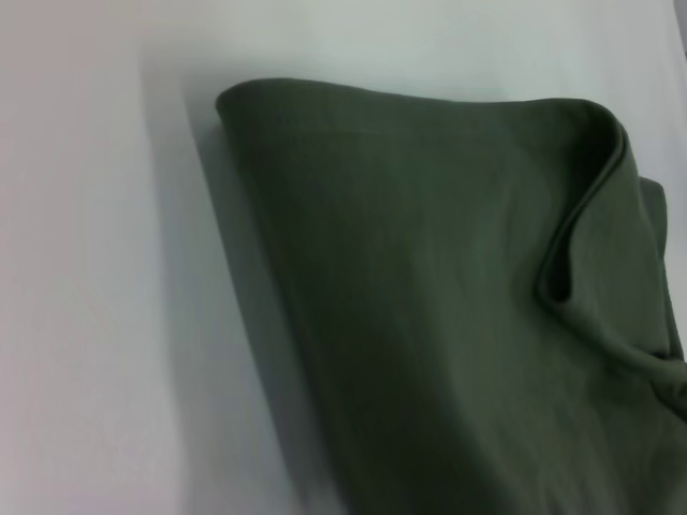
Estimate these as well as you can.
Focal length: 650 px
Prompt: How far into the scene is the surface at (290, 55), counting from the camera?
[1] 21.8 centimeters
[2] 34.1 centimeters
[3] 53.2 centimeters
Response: [1]

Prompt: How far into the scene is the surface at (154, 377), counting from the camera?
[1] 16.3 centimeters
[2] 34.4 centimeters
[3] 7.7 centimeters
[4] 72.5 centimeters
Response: [1]

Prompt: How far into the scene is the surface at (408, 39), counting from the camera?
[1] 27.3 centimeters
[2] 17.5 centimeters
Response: [1]

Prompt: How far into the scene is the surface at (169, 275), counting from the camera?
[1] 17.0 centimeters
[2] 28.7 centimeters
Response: [1]

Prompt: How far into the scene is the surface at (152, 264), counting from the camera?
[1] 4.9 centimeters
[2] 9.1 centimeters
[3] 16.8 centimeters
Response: [3]

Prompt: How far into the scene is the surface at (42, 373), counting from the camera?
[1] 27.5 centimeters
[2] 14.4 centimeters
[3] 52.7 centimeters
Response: [2]

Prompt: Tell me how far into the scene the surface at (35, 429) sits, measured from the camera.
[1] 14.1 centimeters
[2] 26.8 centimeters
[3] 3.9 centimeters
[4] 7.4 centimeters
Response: [1]

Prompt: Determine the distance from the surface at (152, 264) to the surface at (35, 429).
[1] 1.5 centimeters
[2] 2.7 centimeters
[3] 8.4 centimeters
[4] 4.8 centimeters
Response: [4]

